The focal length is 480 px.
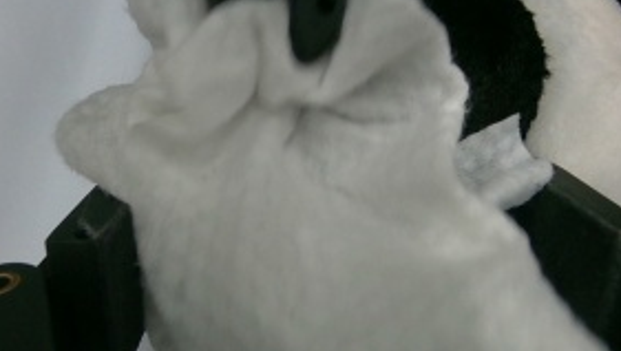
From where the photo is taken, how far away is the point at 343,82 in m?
0.06

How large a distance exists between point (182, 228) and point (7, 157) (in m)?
0.22

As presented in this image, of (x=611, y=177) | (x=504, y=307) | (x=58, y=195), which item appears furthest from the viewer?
(x=58, y=195)

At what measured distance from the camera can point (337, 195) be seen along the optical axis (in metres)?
0.07

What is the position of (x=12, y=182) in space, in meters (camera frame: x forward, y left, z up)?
(0.237, 0.153, -0.003)

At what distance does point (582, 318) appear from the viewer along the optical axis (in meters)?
0.07

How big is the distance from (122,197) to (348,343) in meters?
0.04

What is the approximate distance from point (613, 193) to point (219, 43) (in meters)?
0.07

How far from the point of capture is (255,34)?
0.214ft

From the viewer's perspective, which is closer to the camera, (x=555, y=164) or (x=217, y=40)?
(x=217, y=40)

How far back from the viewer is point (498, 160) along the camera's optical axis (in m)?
0.08

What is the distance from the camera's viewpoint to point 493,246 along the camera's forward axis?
64 mm

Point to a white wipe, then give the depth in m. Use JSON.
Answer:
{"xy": [319, 215], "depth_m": 0.066}

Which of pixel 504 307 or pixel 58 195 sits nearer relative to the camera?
pixel 504 307

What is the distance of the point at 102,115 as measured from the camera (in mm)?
72

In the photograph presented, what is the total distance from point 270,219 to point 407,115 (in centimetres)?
2.3

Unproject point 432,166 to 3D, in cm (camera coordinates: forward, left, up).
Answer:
(6.3, -1.6, 0.1)

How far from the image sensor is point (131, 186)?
7.3cm
